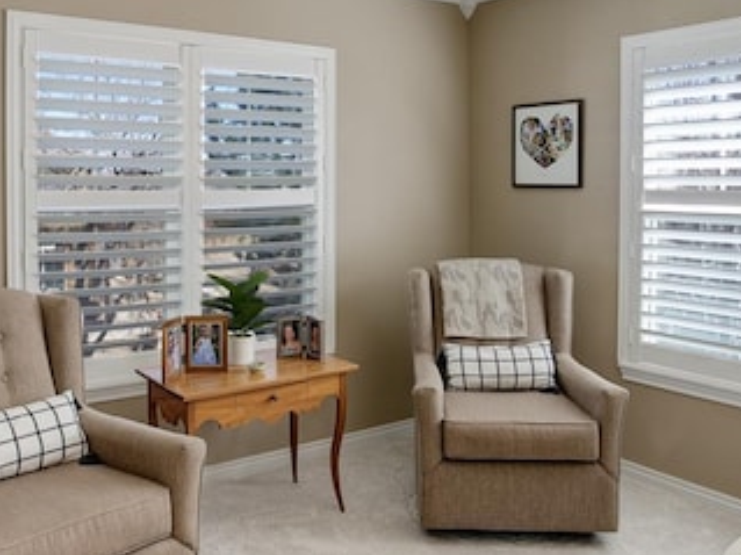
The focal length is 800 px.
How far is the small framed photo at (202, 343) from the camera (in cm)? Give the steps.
Edge pixels: (204, 314), (204, 372)
True size ≈ 24.1 cm
Size in the image = 372 - 314 = 58 px
Depth = focal length × true size / size in the image = 800 × 24.1 / 58 = 332.4 cm
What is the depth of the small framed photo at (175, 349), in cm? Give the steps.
Edge pixels: (173, 318), (174, 378)
True size ≈ 24.8 cm
Size in the image = √((174 - 173)² + (378 - 318)²) = 60 px
Depth = focal length × true size / size in the image = 800 × 24.8 / 60 = 330.7 cm
